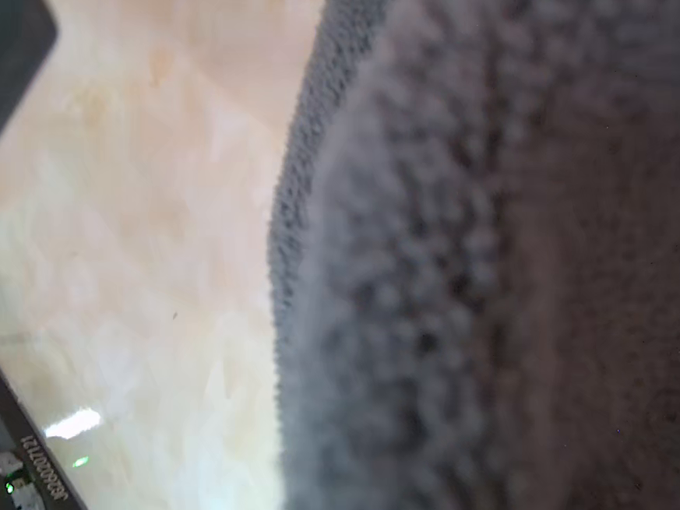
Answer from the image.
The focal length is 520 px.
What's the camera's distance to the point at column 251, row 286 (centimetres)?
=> Depth: 16.9 cm.
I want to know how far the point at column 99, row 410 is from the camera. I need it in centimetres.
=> Close to 24.7 cm.
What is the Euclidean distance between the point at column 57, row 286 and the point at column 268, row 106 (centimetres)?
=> 15.9 cm
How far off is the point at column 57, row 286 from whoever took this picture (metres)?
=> Close to 0.262 m.
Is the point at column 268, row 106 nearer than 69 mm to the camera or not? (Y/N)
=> N
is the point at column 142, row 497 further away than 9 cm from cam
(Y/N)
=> Y
